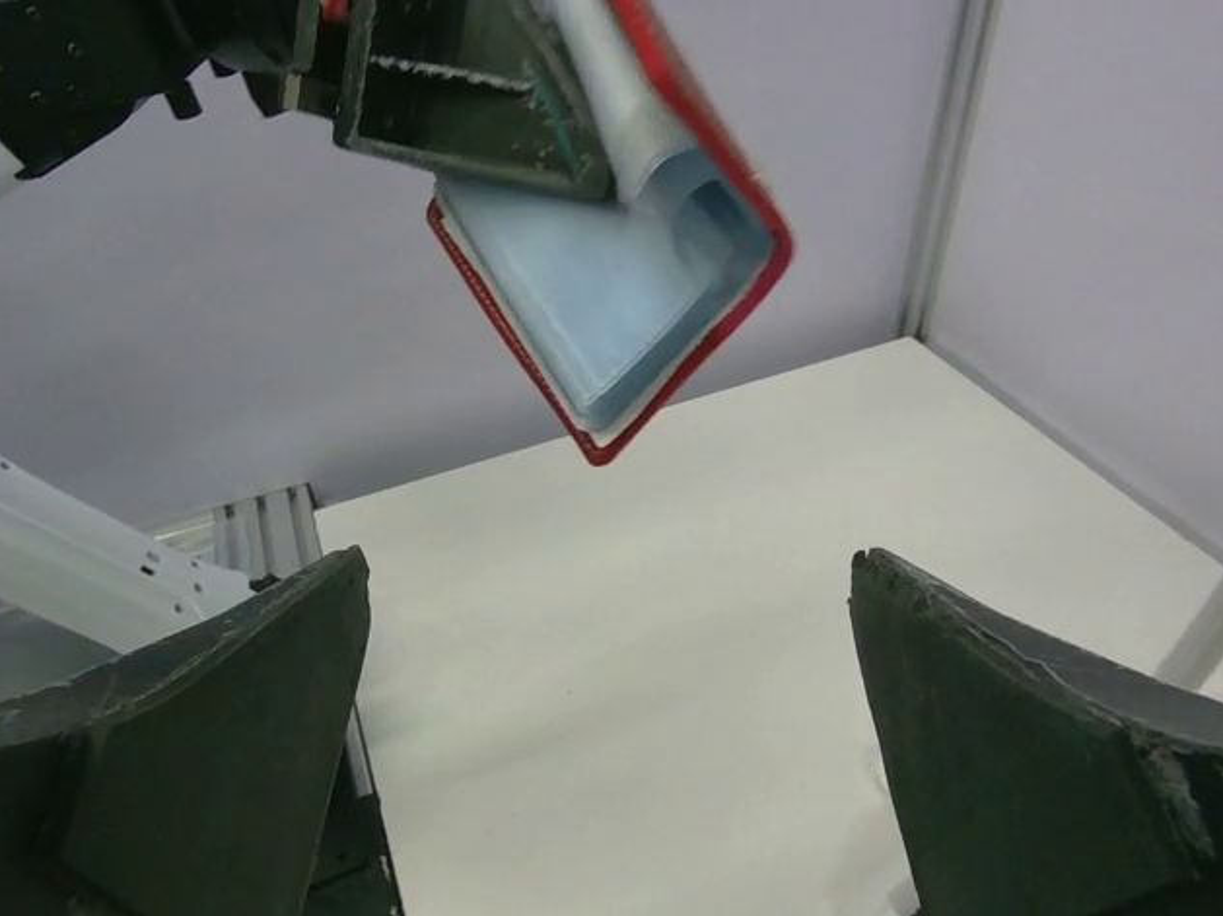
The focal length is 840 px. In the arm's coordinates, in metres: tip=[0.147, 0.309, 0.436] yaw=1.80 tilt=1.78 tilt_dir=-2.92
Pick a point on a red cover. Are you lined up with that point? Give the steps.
Red cover: at (663, 67)
Spot straight below the gripper: below the image
Gap right in the image ≈ 0.014 m
Gap up in the image ≈ 0.071 m
Image right, in the arm's axes = (cos(yaw), sin(yaw)) = (cos(1.80), sin(1.80)) = (-0.227, 0.974)
Image up, in the arm's axes = (-sin(yaw), cos(yaw)) = (-0.974, -0.227)
Move = gap right × image right + gap up × image up = 0.014 × (-0.227, 0.974) + 0.071 × (-0.974, -0.227) = (-0.072, -0.002) m
Goal = tip + move = (0.147, 0.309) + (-0.072, -0.002) = (0.075, 0.307) m
Length of the move = √((-0.072)² + (-0.002)²) = 0.072 m
Lined up (within 0.02 m)? 0.072 ≥ 0.02, so no
